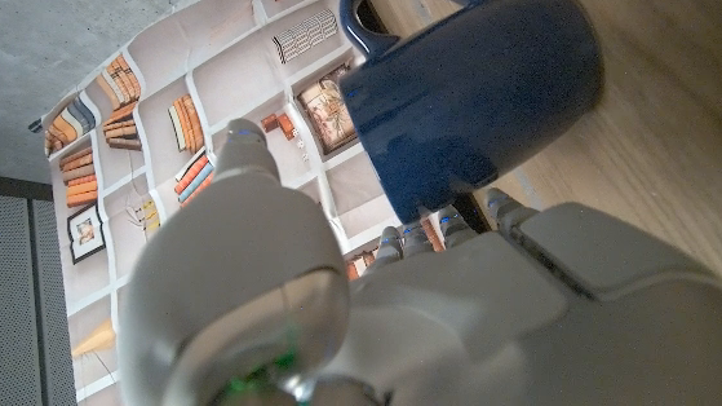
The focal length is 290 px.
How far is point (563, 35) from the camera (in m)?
0.118
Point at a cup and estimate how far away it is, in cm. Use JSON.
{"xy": [470, 83], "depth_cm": 11.3}
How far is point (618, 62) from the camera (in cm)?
11.4
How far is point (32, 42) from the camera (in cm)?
83.1
